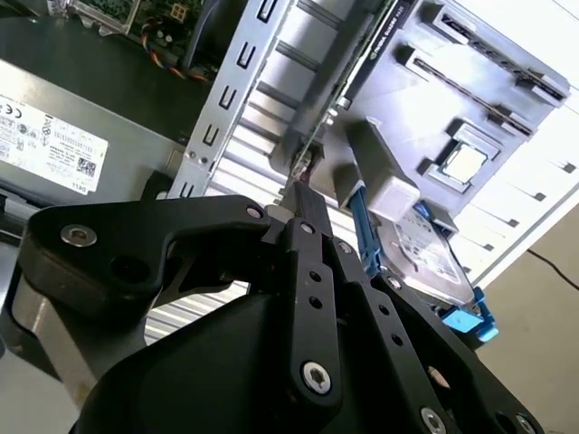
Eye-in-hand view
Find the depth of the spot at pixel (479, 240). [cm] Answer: 43.0 cm
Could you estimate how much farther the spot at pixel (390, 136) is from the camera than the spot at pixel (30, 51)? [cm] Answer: 15.0 cm
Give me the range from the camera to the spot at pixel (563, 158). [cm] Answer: 37.3 cm
